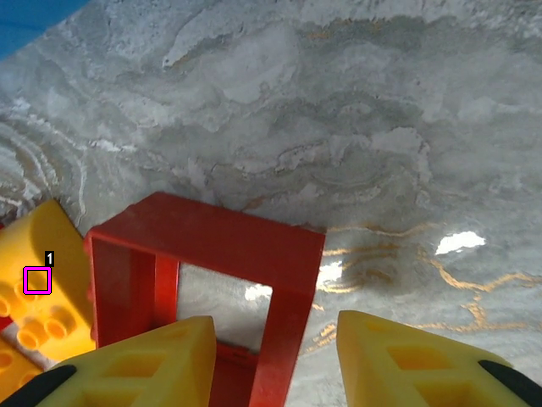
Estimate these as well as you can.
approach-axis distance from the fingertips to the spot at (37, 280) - 2 centimeters.
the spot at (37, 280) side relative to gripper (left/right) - Left.
